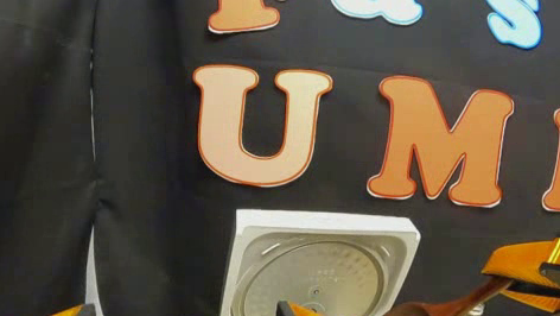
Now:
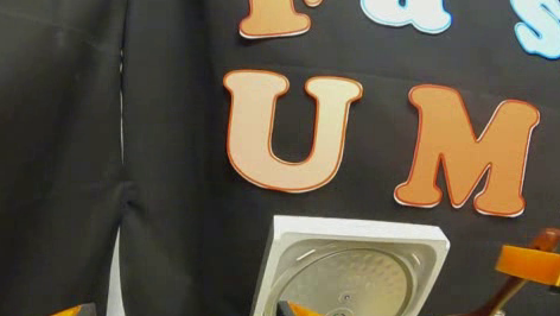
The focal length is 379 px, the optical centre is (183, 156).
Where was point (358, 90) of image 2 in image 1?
[329, 83]
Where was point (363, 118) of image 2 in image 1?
[334, 110]
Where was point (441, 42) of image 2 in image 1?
[412, 33]
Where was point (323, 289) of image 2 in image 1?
[291, 283]
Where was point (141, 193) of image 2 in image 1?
[114, 190]
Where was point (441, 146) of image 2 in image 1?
[414, 137]
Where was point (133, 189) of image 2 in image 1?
[105, 187]
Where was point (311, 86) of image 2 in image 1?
[281, 79]
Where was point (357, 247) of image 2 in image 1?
[323, 240]
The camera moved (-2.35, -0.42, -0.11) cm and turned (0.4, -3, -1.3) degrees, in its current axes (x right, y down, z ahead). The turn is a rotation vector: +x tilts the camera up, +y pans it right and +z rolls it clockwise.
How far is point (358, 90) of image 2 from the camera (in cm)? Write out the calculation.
Same point in image 1: (329, 83)
Lens distortion: too large to triangulate
Depth ≈ 82.0 cm
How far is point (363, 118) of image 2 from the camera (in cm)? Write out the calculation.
Same point in image 1: (334, 110)
Lens distortion: too large to triangulate
Depth ≈ 81.6 cm
